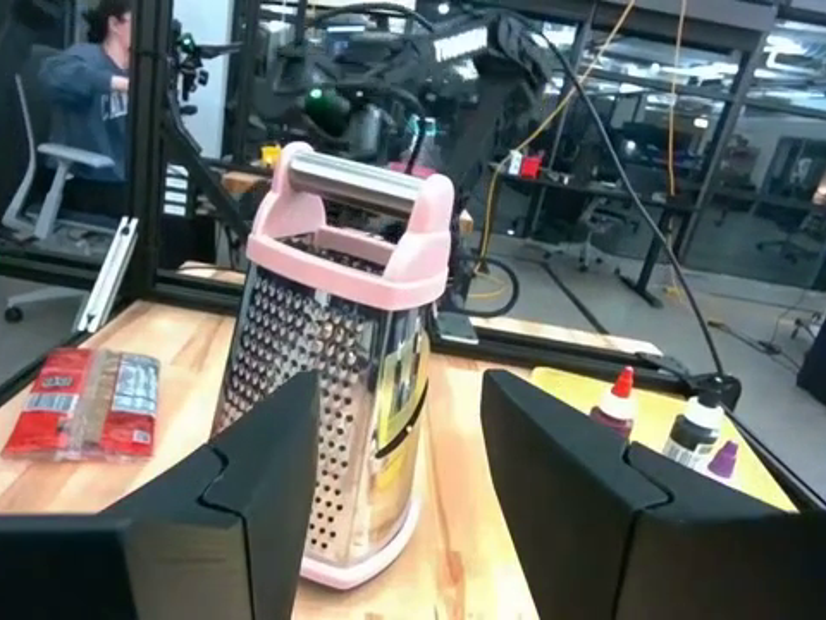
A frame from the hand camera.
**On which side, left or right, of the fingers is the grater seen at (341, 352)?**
left

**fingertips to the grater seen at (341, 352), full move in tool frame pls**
2.1 centimeters left / 7.8 centimeters down / 18.8 centimeters forward

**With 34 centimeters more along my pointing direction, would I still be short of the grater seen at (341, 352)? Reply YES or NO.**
NO

